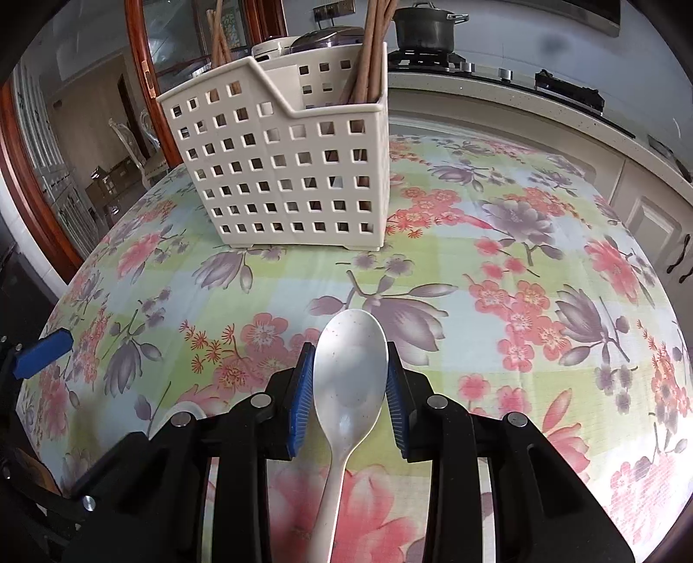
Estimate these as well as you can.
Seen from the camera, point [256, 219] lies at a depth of one hundred ninety-two millimetres.
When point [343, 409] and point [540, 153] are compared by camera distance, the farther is point [540, 153].
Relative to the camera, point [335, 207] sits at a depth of one hundred seventy-five millimetres.
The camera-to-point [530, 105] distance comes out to three hundred forty-four millimetres.
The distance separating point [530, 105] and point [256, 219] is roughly five hundred fifty-three millimetres.
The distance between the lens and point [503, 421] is sixty-five millimetres.
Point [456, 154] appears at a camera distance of three hundred twenty millimetres.
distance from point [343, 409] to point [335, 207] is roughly one hundred twenty-six millimetres
